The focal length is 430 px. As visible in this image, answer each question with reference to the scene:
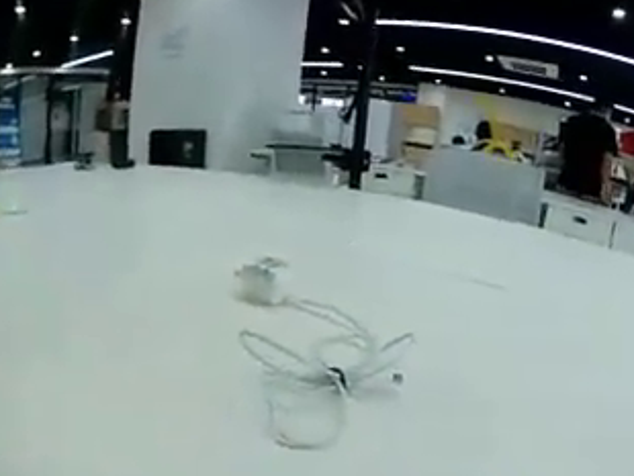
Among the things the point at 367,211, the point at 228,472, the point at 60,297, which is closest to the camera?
the point at 228,472

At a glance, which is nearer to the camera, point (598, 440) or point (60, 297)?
point (598, 440)

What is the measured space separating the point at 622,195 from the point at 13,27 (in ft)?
22.935

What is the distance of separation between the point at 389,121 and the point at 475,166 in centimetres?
116.8

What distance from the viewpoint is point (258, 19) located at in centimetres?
292.0

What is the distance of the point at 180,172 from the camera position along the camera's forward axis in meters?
1.373

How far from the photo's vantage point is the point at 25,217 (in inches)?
25.92

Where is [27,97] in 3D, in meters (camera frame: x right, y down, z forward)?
(-4.176, -2.235, 5.075)

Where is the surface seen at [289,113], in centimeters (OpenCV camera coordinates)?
(-18.6, -85.2, 285.8)

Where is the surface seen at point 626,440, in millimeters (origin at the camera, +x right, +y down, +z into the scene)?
(210, 127, 212)

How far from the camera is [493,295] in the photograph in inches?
18.61

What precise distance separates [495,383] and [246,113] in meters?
3.031

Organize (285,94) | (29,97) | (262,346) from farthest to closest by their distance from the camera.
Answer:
(29,97) → (285,94) → (262,346)

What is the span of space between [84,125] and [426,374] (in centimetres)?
648.5

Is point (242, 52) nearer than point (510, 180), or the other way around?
point (510, 180)

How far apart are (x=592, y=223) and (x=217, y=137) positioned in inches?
95.72

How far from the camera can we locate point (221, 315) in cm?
35.3

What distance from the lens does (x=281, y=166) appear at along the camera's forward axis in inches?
108.61

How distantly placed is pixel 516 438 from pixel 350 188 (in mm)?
1069

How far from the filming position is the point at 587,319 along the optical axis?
0.426 m

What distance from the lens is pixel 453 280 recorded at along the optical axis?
1.668 feet

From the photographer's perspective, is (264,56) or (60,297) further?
(264,56)

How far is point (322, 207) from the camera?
896 mm
